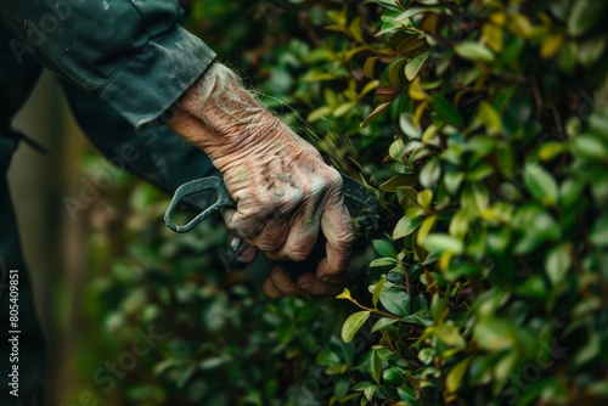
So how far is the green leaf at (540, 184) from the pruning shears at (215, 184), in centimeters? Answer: Somewhere around 26.9 centimeters.
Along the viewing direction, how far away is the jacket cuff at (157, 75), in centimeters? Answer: The camera is 80.9 centimeters from the jacket cuff at (157, 75).
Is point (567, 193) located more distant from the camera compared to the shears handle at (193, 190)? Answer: No
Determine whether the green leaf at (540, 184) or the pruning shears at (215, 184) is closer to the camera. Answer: Going with the green leaf.
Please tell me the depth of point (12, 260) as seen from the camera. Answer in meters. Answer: About 0.996 meters from the camera.
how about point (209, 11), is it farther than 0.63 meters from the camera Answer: Yes
